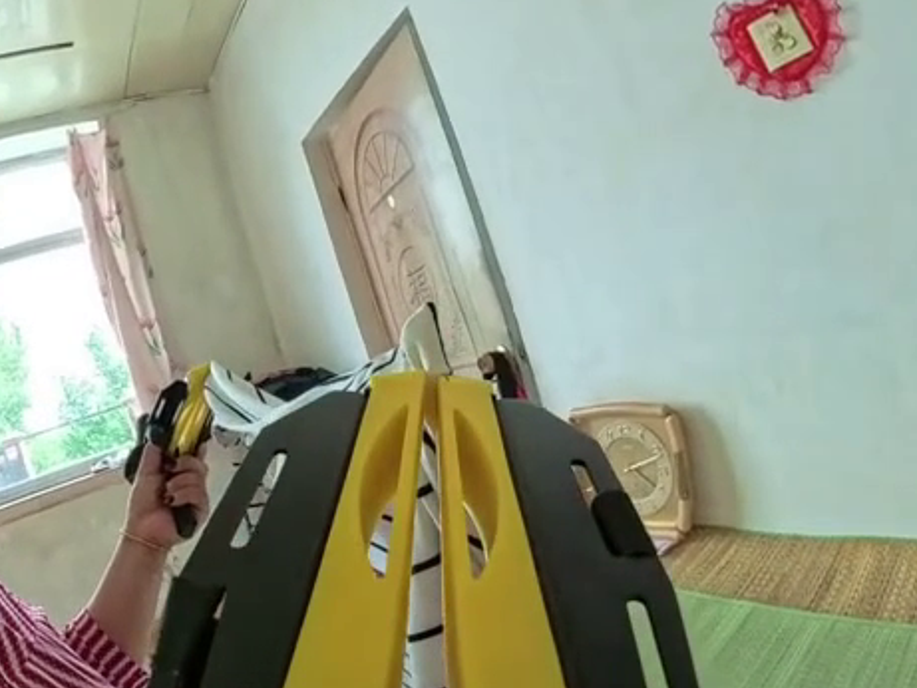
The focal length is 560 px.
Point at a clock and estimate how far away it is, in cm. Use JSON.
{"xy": [647, 452], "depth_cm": 123.8}
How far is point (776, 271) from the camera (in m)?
0.915
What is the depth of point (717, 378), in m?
1.094
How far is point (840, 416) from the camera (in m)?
0.885
